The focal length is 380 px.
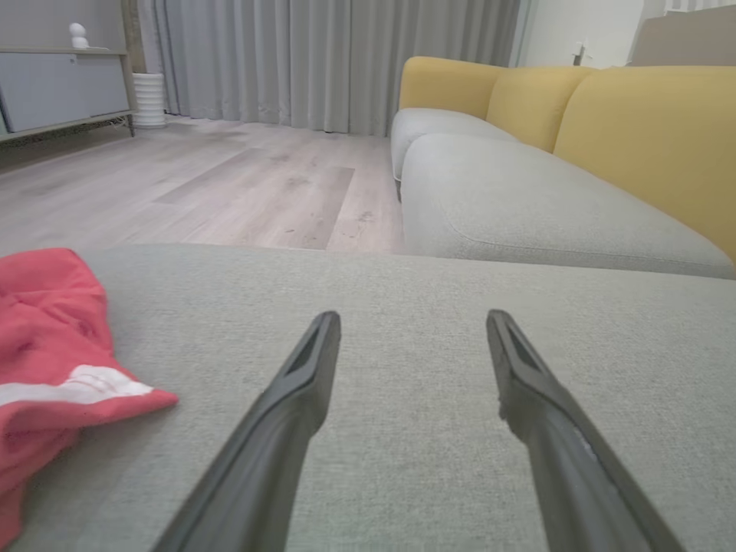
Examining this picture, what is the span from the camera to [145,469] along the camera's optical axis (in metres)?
0.179

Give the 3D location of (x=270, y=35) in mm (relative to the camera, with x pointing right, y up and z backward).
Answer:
(-800, 1988, -3244)

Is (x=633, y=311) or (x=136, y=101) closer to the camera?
(x=633, y=311)

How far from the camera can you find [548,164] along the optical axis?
103.5 cm

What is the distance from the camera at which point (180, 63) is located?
334.3cm

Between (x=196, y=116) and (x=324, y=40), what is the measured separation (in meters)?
1.315

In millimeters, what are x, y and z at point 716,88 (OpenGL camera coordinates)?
(768, 420, -738)

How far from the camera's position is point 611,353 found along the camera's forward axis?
0.836ft

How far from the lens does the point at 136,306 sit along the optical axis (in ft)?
0.994

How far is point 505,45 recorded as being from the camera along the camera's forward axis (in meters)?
3.163

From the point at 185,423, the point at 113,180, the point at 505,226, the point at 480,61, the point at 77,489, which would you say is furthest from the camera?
the point at 480,61

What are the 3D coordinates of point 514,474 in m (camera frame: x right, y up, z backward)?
(0.072, -0.099, -0.174)

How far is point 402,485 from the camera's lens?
0.560 feet

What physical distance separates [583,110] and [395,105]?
2.374 meters

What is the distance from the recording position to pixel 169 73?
132.75 inches

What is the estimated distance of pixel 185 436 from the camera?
195 millimetres

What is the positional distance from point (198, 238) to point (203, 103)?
273.7 centimetres

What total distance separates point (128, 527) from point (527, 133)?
199.5 centimetres

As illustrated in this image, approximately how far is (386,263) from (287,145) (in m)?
2.583

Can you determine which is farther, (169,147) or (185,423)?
(169,147)

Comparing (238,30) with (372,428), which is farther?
(238,30)

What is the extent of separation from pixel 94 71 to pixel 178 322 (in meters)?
2.609

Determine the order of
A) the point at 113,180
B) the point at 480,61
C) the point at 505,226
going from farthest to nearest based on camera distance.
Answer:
the point at 480,61 → the point at 113,180 → the point at 505,226
